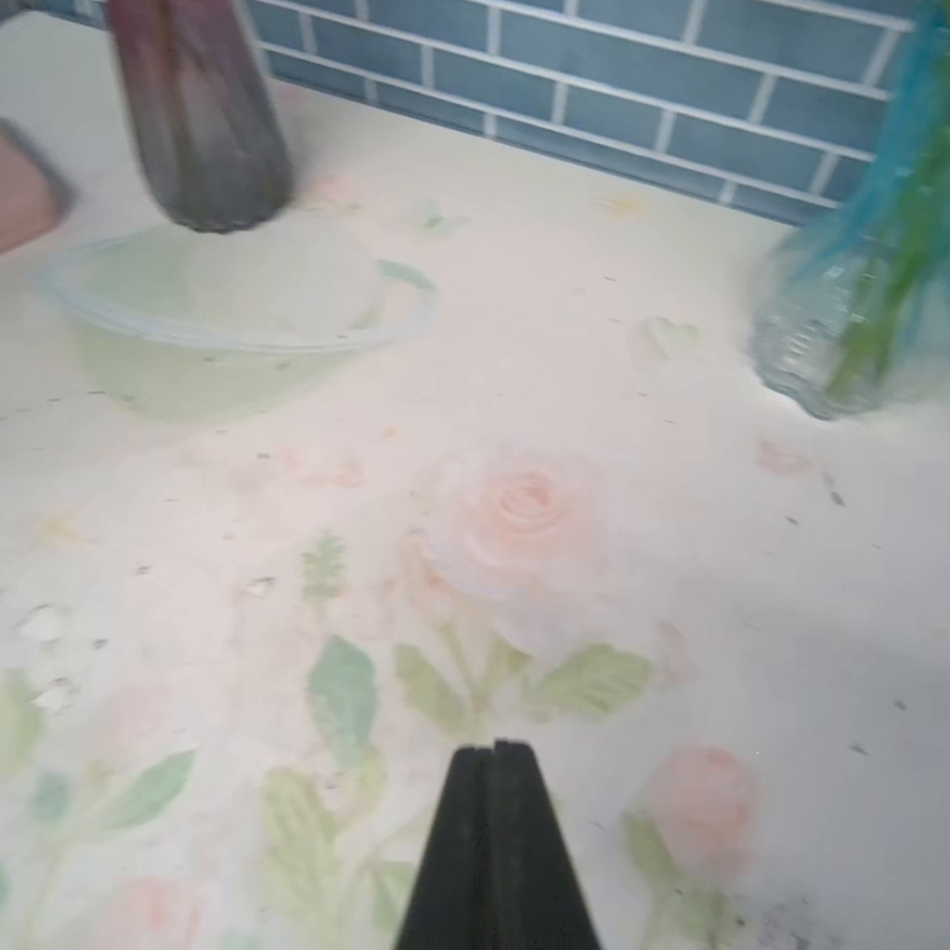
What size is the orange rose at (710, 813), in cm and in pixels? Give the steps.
True span ≈ 4.6 cm
Endpoints: (643, 805), (752, 818)
Span in the image = √((752 - 643)² + (818 - 805)²) = 110 px
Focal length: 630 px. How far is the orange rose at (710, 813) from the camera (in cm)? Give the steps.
Distance = focal length × true span / span in the image = 630 × 4.6 / 110 = 26.3 cm
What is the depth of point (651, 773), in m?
0.270
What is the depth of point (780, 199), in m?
0.507
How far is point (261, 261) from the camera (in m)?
0.450
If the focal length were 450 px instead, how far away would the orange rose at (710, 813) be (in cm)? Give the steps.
Distance = focal length × true span / span in the image = 450 × 4.6 / 110 = 18.8 cm
